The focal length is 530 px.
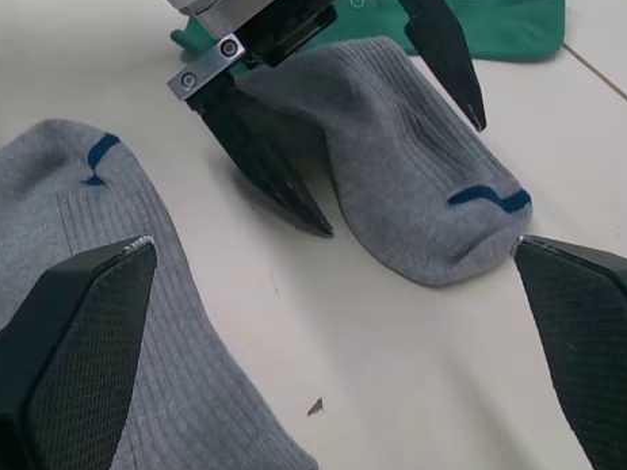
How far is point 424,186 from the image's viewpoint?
0.224 meters

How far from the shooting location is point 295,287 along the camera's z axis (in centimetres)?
20.6

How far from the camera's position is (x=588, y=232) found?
23.5 centimetres

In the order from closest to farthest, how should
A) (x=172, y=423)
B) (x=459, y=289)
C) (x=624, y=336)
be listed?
1. (x=624, y=336)
2. (x=172, y=423)
3. (x=459, y=289)

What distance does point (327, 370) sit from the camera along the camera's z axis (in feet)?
0.619

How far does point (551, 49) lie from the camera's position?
302mm

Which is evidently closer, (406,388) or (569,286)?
(569,286)

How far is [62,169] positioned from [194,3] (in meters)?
0.106

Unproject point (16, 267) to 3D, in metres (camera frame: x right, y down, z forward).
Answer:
(-0.111, 0.012, 0.194)

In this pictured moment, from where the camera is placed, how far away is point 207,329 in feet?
0.605

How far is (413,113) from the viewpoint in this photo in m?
0.240

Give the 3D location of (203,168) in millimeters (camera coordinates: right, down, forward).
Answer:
(-49, -30, 235)

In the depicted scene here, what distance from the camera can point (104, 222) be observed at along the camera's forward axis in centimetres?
20.3

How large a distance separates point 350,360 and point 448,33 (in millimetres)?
126

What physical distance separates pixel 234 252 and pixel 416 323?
0.075 meters

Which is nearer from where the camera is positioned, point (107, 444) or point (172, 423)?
point (107, 444)

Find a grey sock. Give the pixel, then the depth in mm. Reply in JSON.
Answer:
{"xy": [411, 182], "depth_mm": 224}

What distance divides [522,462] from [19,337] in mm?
165
